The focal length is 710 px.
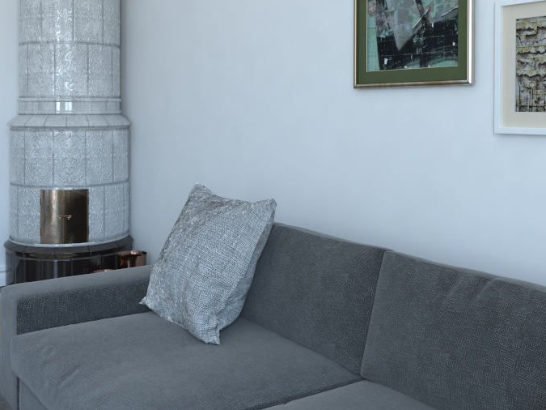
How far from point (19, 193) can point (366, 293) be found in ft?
8.68

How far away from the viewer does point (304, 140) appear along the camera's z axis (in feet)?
9.84

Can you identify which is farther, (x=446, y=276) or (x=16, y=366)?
(x=16, y=366)

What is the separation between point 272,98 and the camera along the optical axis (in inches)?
125

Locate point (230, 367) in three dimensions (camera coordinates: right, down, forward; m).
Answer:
(-0.12, 0.47, 2.15)

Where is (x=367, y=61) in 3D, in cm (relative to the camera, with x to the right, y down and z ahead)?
(36, -54, 264)

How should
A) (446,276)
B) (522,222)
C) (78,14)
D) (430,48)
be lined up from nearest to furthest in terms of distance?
(446,276), (522,222), (430,48), (78,14)

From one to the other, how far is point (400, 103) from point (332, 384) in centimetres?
100

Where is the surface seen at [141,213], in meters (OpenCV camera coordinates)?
(-0.80, 0.05, 4.37)

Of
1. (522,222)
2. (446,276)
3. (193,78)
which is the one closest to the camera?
(446,276)

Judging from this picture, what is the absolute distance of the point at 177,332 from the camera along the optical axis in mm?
2462

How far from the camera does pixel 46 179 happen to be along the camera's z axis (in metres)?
4.06

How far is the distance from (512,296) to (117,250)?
9.60 ft

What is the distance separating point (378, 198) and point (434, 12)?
0.71 m

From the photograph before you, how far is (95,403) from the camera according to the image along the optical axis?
1.98 metres

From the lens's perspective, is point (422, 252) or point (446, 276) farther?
point (422, 252)

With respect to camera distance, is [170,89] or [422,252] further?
[170,89]

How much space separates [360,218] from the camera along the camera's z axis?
2.76 metres

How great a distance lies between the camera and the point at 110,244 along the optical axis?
4.25 m

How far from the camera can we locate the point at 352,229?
2.80 meters

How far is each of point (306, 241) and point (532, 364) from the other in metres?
0.93

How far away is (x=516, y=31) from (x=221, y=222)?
3.79 ft

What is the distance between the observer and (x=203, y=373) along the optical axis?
211 centimetres
